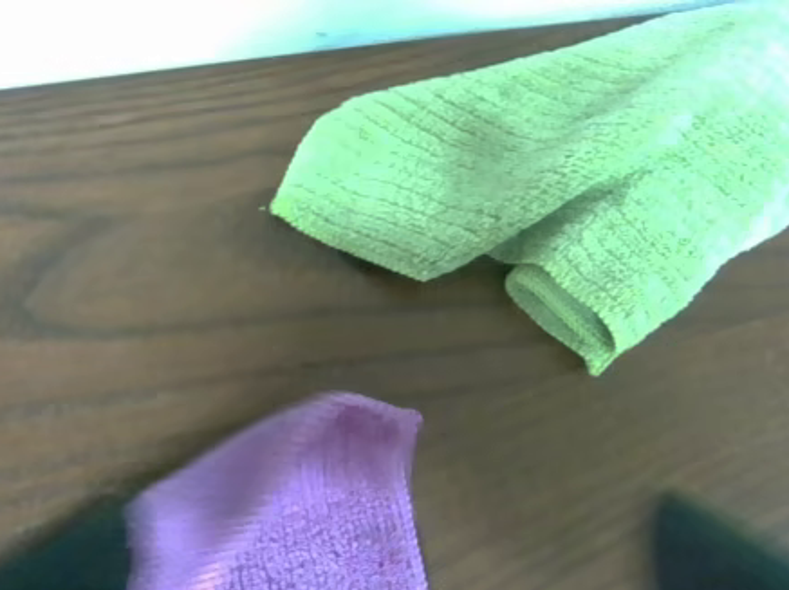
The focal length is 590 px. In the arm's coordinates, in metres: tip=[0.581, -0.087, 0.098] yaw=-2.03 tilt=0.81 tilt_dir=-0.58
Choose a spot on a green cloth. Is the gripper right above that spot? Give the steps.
Green cloth: pixel (607, 161)
Going straight down, the gripper lands at: (342, 544)
Offset right in the image ≈ 0.088 m
Offset up in the image ≈ 0.127 m
Image right, in the arm's axes = (cos(yaw), sin(yaw)) = (cos(-2.03), sin(-2.03)) = (-0.443, -0.896)
Image up, in the arm's axes = (-sin(yaw), cos(yaw)) = (0.896, -0.443)
Move = offset right × image right + offset up × image up = 0.088 × (-0.443, -0.896) + 0.127 × (0.896, -0.443) = (0.075, -0.135) m
New position = tip + move = (0.581, -0.087) + (0.075, -0.135) = (0.656, -0.222) m
Length of the move = √(0.075² + (-0.135)²) = 0.154 m
Lined up (within 0.02 m)? 0.154 ≥ 0.02, so no
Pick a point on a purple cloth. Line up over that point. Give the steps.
Purple cloth: pixel (277, 565)
Going straight down, the gripper lands at: (342, 544)
Offset right in the image ≈ -0.020 m
Offset up in the image ≈ -0.007 m
Image right, in the arm's axes = (cos(yaw), sin(yaw)) = (cos(-2.03), sin(-2.03)) = (-0.443, -0.896)
Image up, in the arm's axes = (-sin(yaw), cos(yaw)) = (0.896, -0.443)
Move = offset right × image right + offset up × image up = -0.020 × (-0.443, -0.896) + (-0.007) × (0.896, -0.443) = (0.003, 0.021) m
New position = tip + move = (0.581, -0.087) + (0.003, 0.021) = (0.584, -0.066) m
Length of the move = √(0.003² + 0.021²) = 0.021 m
Lined up already (within 0.02 m)? 0.021 ≥ 0.02, so no
